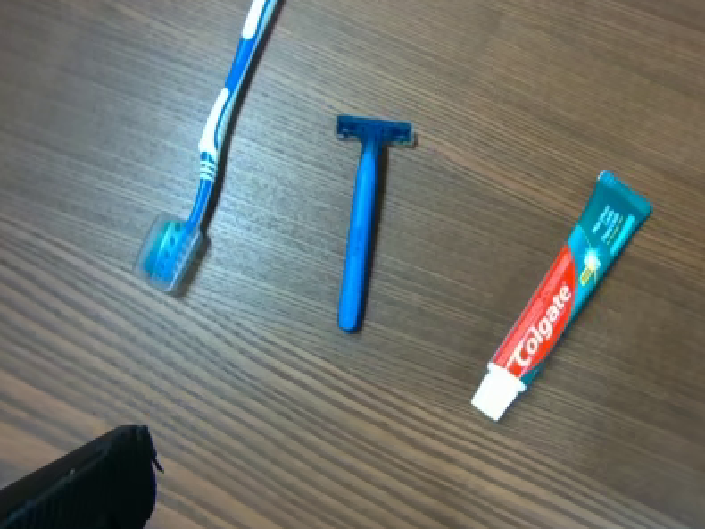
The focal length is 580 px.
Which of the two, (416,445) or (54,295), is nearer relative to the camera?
(416,445)

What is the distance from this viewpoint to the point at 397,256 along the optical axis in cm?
31.0

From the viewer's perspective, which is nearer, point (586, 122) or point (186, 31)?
point (586, 122)

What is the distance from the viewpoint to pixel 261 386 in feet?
1.01

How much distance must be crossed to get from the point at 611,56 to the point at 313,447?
27.3 centimetres

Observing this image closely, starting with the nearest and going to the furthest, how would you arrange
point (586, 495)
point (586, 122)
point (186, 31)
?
point (586, 495), point (586, 122), point (186, 31)

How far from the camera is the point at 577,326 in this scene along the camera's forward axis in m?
0.30

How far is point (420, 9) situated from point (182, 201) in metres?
0.17

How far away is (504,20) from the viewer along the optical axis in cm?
32.5

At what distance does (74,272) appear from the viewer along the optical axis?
1.057 ft

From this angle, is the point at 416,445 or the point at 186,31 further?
the point at 186,31

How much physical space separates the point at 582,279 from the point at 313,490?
17.3 cm

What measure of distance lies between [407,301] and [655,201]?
0.492ft

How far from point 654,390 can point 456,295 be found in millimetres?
117

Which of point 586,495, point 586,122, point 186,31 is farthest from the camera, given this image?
point 186,31

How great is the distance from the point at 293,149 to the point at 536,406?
0.621ft

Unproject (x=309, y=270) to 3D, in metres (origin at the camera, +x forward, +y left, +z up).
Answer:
(0.313, 0.021, -0.003)

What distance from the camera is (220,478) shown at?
0.30 meters

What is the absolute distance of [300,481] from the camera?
29.9cm

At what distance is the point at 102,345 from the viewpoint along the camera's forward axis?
1.036 feet

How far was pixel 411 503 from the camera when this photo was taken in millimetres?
293

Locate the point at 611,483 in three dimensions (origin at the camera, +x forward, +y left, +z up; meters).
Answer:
(0.285, -0.133, -0.113)

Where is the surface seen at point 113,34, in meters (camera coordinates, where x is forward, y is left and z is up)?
(0.340, 0.132, 0.128)
